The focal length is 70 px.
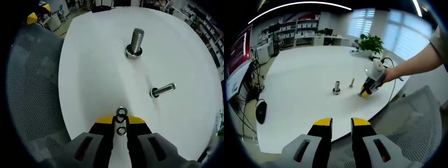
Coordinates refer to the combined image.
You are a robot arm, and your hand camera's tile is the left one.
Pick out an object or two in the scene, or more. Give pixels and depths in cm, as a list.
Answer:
- upright threaded stud (135, 41): 11.1 cm
- white table (91, 73): 14.4 cm
- smaller bolt (162, 90): 9.7 cm

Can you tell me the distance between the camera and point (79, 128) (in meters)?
0.114

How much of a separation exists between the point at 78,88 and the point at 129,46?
134 millimetres

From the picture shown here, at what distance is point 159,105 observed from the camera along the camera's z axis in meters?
0.126

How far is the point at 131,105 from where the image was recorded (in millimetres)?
127

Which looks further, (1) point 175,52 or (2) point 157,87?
(1) point 175,52

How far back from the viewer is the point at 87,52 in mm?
160

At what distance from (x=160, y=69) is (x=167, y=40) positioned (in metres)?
0.147

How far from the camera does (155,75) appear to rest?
14.2 cm

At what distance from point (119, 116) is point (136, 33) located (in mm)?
140

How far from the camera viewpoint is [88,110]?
12.5 cm

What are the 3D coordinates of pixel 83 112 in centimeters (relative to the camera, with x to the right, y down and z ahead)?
(-6.5, 5.3, 12.4)

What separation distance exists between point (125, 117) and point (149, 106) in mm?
49

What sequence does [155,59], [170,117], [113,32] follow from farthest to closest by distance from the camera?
[113,32]
[155,59]
[170,117]

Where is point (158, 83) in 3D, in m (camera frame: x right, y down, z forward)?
(0.084, -0.002, 0.137)

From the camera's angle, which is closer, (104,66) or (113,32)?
(104,66)

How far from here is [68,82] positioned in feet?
0.458

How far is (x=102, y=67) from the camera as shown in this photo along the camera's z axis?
0.148 meters
